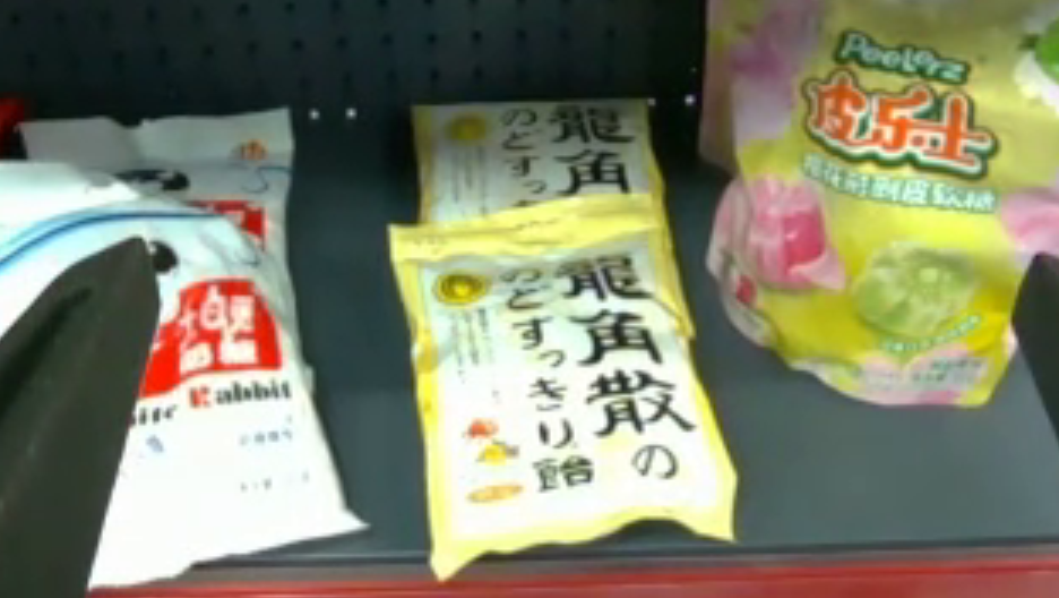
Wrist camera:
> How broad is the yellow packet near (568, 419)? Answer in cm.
~11.4 cm.
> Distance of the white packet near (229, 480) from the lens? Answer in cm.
~41.9 cm.
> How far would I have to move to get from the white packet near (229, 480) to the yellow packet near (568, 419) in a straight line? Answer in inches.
~5.3 in.
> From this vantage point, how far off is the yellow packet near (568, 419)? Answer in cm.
~45.4 cm.
